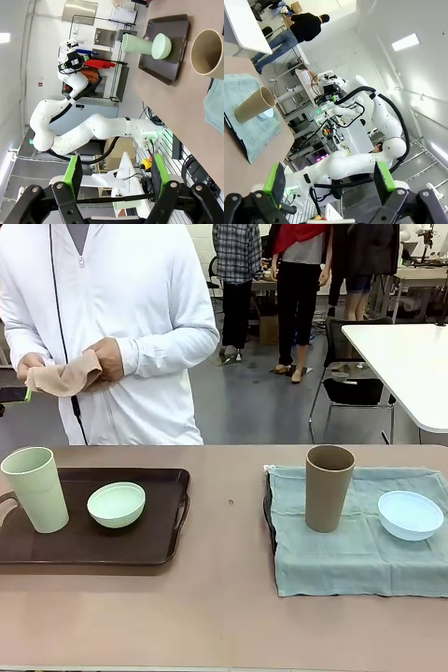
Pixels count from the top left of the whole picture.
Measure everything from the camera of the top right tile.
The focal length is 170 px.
Question: From where the camera is, is the mat near (x=238, y=93) the more distant one compared to the brown cup near (x=254, y=105)?
A: No
B: Yes
Answer: B

Question: Depth reading at point (x=410, y=61)?
A: 10.99 meters
B: 2.73 meters
C: 5.48 meters
Answer: B

Question: How far would I have to move to get from the brown cup near (x=254, y=105) to the mat near (x=238, y=93) in a straight line?
A: 0.19 meters
B: 0.05 meters
C: 0.03 meters
D: 0.10 meters
Answer: A

Question: Which one is closer to the lens, point (x=353, y=65) or point (x=245, y=187), in this image?
A: point (x=245, y=187)
B: point (x=353, y=65)
Answer: A

Question: Which one's further back, point (x=333, y=48) or point (x=390, y=125)?
A: point (x=333, y=48)
B: point (x=390, y=125)
Answer: A

Question: What's the extra depth of point (x=357, y=210) beyond point (x=356, y=138)?
A: 0.31 meters
B: 0.47 meters
C: 1.04 meters
D: 0.70 meters
Answer: D

